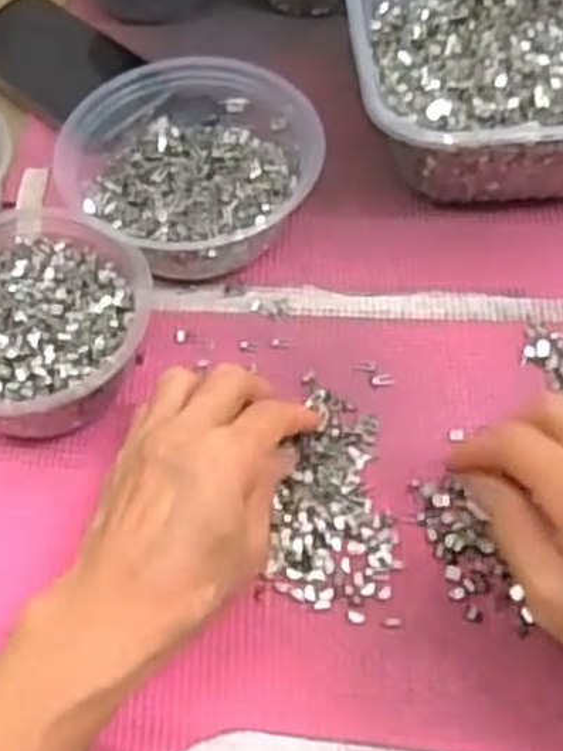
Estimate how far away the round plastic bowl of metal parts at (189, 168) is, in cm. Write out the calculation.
Opposite edges: (52, 165), (324, 165)
Actual span ≈ 15.1 cm
Apparent span = 324 - 52 = 272 px
Focal length ≈ 940 px
Depth = focal length * actual span / apparent span = 940 * 15.1 / 272 = 52.2 cm
